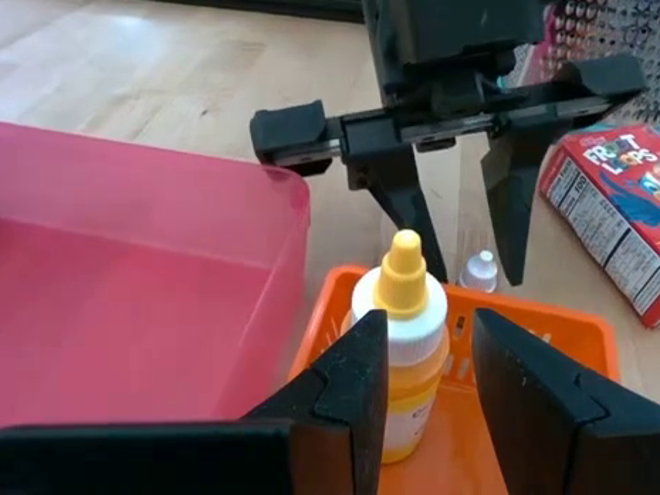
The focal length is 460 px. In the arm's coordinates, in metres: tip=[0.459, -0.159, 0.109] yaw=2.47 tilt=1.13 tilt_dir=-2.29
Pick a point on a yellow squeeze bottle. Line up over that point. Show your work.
Yellow squeeze bottle: at (408, 341)
Going straight down, the gripper lands at: (415, 364)
Offset right in the image ≈ -0.002 m
Offset up in the image ≈ 0.003 m
Image right, in the arm's axes = (cos(yaw), sin(yaw)) = (cos(2.47), sin(2.47)) = (-0.783, 0.622)
Image up, in the arm's axes = (-sin(yaw), cos(yaw)) = (-0.622, -0.783)
Move = offset right × image right + offset up × image up = -0.002 × (-0.783, 0.622) + 0.003 × (-0.622, -0.783) = (0.000, -0.004) m
Target = tip + move = (0.459, -0.159) + (0.000, -0.004) = (0.459, -0.163) m
Distance to move = √(0.000² + (-0.004)²) = 0.004 m
Lined up before the move (within 0.02 m)? 0.004 < 0.02, so yes
